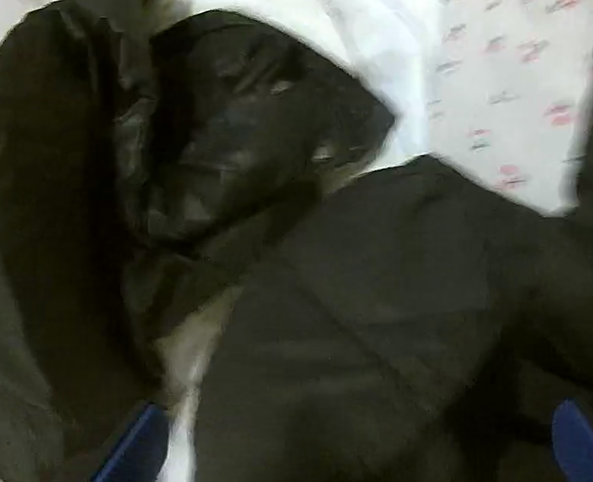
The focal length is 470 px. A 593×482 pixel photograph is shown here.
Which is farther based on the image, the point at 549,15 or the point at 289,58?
the point at 289,58

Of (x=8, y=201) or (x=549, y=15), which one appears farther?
(x=8, y=201)

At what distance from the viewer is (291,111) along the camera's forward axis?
31.9 centimetres

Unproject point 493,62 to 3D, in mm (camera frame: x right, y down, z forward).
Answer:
(103, -99, 223)

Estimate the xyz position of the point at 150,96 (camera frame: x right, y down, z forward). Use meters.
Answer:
(-0.111, -0.108, 0.327)

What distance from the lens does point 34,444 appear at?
319 mm

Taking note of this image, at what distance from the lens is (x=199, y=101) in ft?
1.101

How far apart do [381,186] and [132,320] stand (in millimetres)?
206

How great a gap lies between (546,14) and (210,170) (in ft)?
0.757

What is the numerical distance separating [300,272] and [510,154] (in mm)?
118

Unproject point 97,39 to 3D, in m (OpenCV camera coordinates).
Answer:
(-0.158, -0.156, 0.317)

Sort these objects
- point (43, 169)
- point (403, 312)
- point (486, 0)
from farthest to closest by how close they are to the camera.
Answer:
point (43, 169) > point (486, 0) > point (403, 312)

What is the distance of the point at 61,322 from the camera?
299 millimetres

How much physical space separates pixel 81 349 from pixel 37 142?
14.9 cm

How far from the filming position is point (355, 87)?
311 mm

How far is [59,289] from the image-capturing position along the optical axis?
0.975 ft

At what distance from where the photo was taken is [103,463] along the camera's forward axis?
3.25 inches

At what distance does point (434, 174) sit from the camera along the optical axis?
0.232m

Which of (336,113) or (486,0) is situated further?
(336,113)

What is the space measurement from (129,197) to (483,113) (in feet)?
0.792

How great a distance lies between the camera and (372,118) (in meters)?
0.303

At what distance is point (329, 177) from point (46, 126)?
204 mm

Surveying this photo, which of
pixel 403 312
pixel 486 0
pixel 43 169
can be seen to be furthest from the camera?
pixel 43 169
